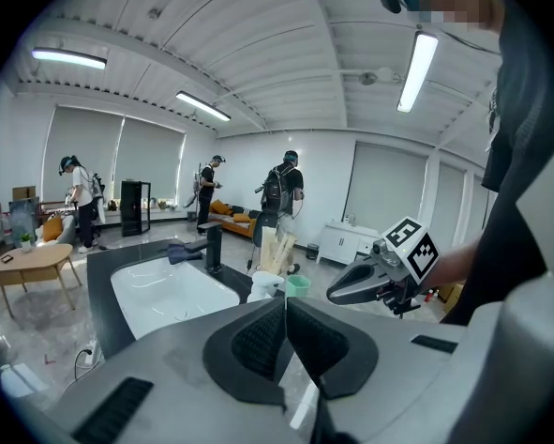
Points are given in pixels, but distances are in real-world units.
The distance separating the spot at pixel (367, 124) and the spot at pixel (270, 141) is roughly 2.25 metres.
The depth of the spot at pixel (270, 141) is 3.32 metres.
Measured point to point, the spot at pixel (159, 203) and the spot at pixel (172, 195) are 0.44 metres apart.
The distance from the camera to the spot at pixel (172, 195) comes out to 3.58 metres.
